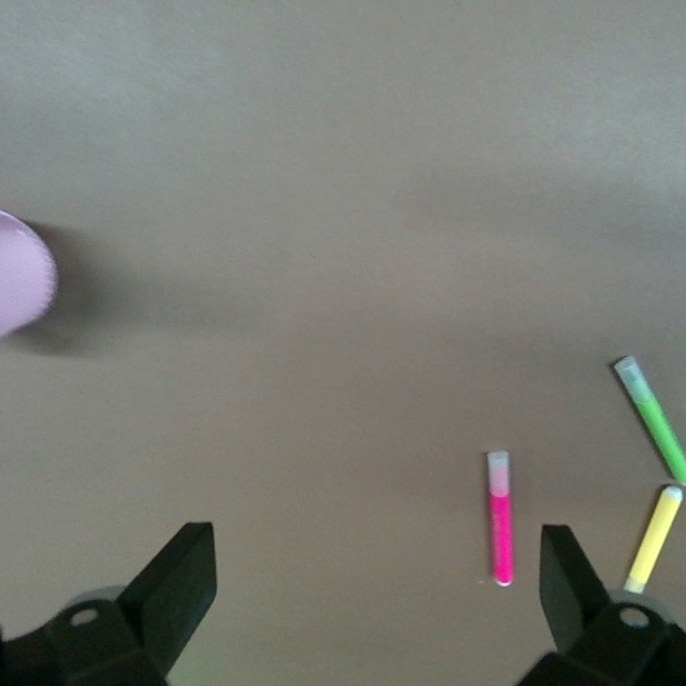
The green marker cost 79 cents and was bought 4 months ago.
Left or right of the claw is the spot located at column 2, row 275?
left

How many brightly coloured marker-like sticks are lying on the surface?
There are three brightly coloured marker-like sticks.

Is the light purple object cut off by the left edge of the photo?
Yes, only part of the light purple object is in view.

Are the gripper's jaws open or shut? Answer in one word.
Open

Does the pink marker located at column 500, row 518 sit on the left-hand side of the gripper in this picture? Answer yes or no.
no

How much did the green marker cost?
The green marker cost 79 cents.

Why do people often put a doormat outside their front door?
They put it there so people can wipe dirt off their shoes before coming in.

